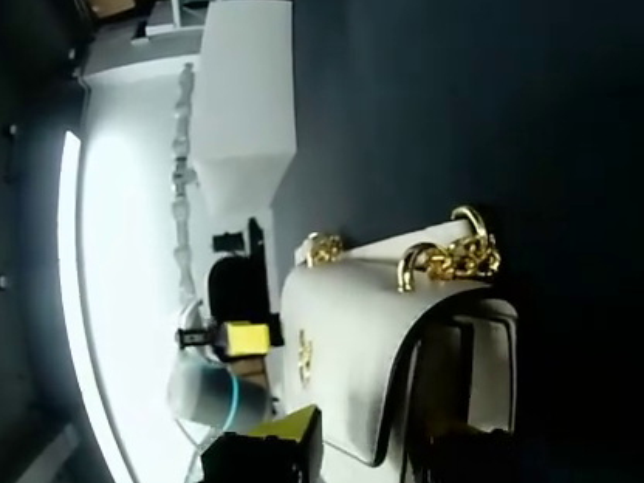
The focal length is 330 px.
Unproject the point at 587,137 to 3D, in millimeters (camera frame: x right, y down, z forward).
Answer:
(73, -33, 67)

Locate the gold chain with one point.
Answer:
(455, 259)

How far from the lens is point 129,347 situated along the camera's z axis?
2.541m

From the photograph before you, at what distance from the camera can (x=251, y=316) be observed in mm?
349

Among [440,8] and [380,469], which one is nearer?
[380,469]

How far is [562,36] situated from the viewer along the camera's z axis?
67mm

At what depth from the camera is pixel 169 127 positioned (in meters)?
2.799

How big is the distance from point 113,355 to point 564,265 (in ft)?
10.944

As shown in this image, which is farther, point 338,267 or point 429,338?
point 338,267

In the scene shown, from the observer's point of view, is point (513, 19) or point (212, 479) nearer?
point (212, 479)

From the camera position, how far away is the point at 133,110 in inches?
108.13

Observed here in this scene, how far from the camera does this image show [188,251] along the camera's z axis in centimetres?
195.0

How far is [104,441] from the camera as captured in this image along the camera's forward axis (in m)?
2.186

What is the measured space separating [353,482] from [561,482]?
8.8cm

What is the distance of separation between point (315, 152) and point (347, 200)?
0.377 feet

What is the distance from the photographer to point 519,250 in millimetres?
98

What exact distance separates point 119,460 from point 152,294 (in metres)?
1.754

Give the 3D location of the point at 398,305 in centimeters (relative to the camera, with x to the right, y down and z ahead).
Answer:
(2.3, 2.0, 9.7)
